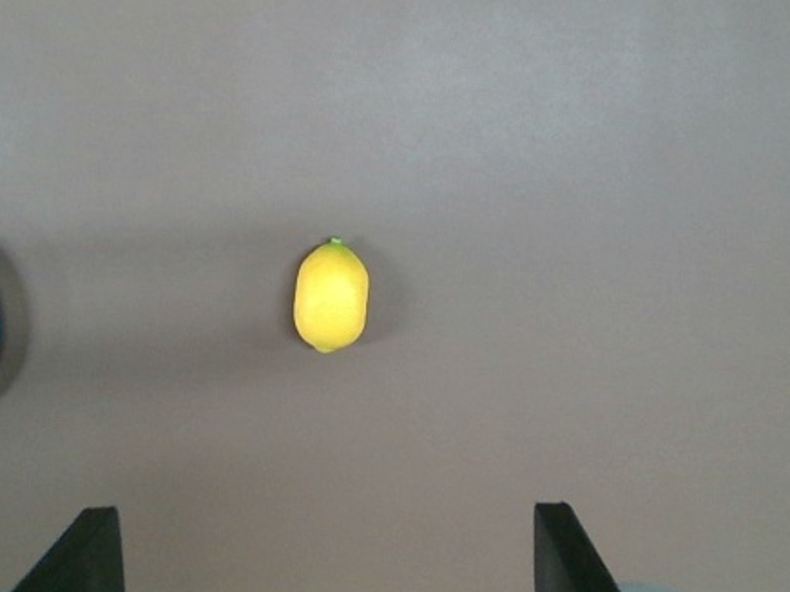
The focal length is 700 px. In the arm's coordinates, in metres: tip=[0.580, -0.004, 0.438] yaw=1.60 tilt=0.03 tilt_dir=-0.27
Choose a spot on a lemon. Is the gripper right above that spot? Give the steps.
Lemon: at (332, 276)
Going straight down, the gripper lands at: (362, 261)
Error right in the image ~ -0.022 m
Error up in the image ~ -0.007 m
Image right, in the arm's axes = (cos(yaw), sin(yaw)) = (cos(1.60), sin(1.60)) = (-0.029, 1.000)
Image up, in the arm's axes = (-sin(yaw), cos(yaw)) = (-1.000, -0.029)
Move = error right * image right + error up * image up = -0.022 * (-0.029, 1.000) + (-0.007) * (-1.000, -0.029) = (0.008, -0.022) m
Target = tip + move = (0.580, -0.004) + (0.008, -0.022) = (0.588, -0.026) m
Distance to move = sqrt(0.008**2 + (-0.022)**2) = 0.023 m
Lined up (within 0.02 m)? 0.023 >= 0.02, so no
